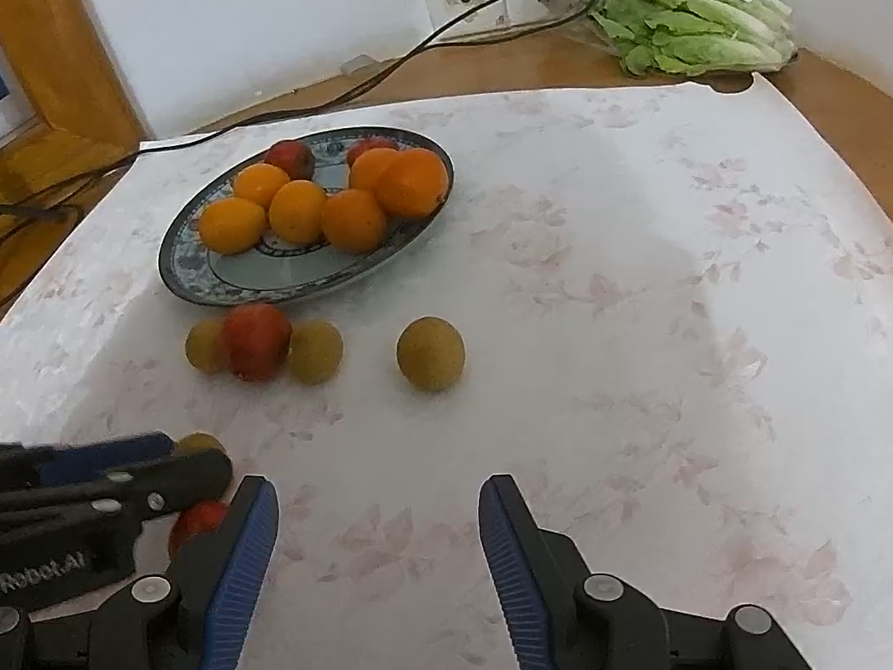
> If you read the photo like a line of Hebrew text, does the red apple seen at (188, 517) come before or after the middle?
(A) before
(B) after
(B)
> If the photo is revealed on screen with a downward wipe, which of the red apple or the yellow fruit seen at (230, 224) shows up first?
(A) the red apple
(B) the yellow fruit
(B)
